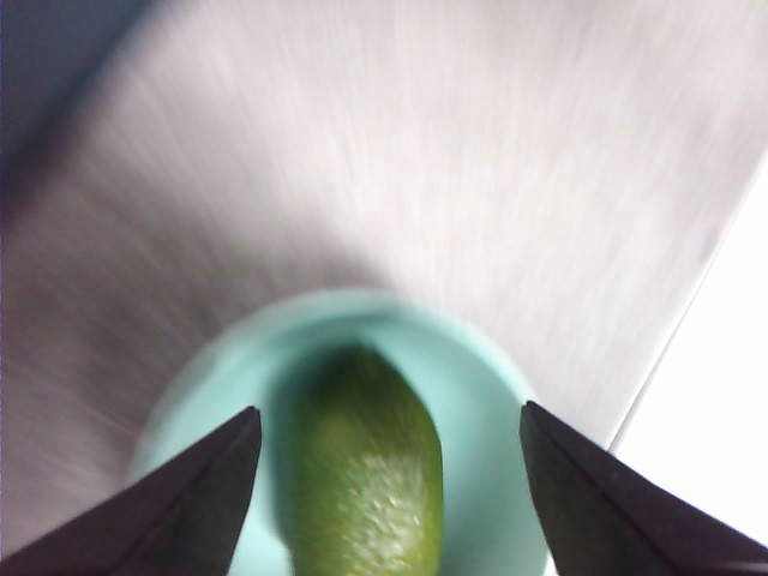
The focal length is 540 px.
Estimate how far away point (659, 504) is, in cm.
8.0
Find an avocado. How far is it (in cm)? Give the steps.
Pixel: (366, 481)
Edge pixels: (283, 461), (442, 461)
Size in the image = 442 - 283 = 159 px
Actual size ≈ 5.0 cm
Distance from the camera = focal length * actual size / size in the image = 540 * 5.0 / 159 = 17.0 cm
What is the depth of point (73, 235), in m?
0.194
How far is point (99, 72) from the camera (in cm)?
20.0
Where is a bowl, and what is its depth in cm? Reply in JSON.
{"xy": [480, 397], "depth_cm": 18.1}
